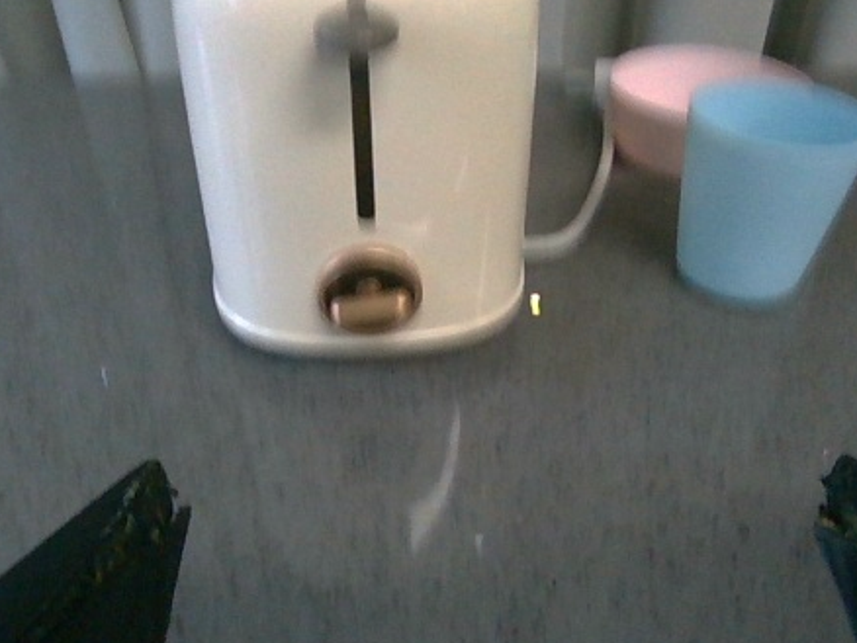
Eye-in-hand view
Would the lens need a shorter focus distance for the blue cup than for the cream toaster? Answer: no
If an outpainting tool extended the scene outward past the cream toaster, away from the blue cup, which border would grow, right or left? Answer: left
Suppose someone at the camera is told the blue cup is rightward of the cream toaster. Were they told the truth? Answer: yes
